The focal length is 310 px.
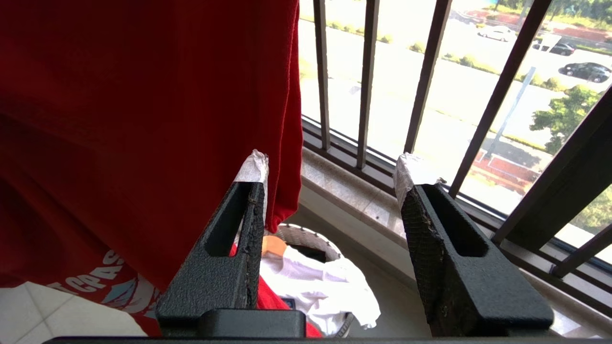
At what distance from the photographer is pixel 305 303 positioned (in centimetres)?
68.4

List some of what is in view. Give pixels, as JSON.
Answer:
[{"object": "laundry basket", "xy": [306, 238]}]
